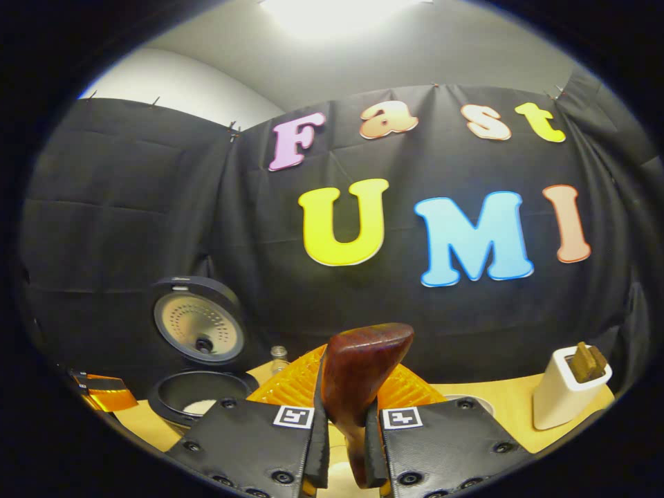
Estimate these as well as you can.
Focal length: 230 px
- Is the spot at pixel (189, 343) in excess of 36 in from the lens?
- no
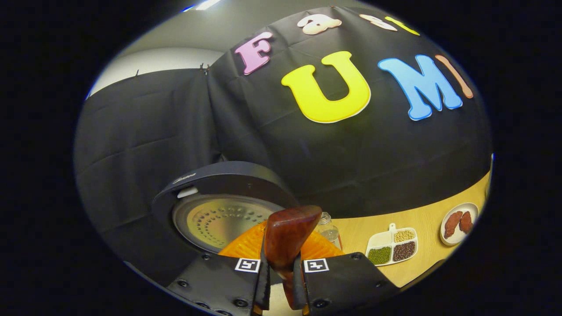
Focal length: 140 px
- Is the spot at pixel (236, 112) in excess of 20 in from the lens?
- yes
